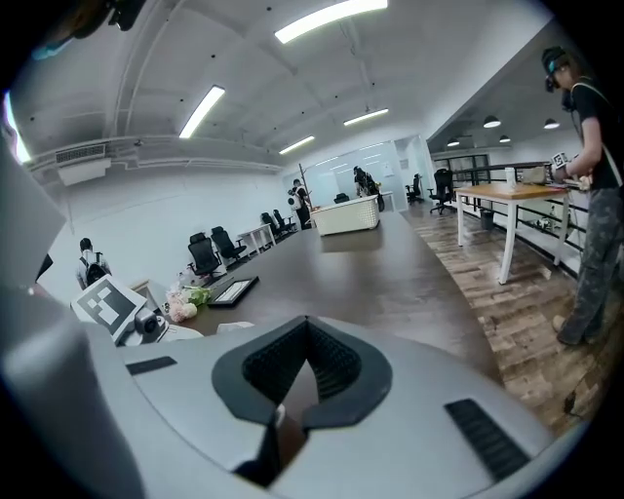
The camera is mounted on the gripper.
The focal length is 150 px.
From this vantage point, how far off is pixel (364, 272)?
Depth: 0.35 m.

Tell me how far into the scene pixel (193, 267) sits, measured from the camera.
2.52 m or so.

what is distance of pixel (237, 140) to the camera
It's about 3.65 m away.

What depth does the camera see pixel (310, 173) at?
It's 5.10 m away.

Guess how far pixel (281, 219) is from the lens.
The depth is 5.05 m.

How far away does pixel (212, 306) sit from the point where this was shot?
The camera is 0.38 m from pixel (212, 306).

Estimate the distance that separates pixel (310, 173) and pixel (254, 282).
That's roughly 5.39 m.

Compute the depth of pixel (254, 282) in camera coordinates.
I'd say 0.47 m.

